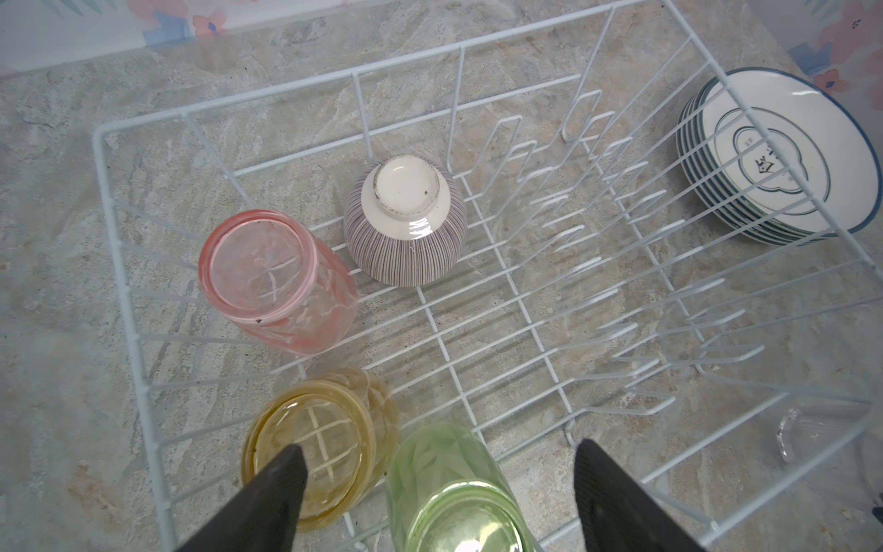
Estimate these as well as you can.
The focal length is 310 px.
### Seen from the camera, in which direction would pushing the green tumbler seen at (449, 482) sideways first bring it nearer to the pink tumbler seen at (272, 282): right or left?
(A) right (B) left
B

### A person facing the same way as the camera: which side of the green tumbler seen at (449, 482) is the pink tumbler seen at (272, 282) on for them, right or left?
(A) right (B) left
B

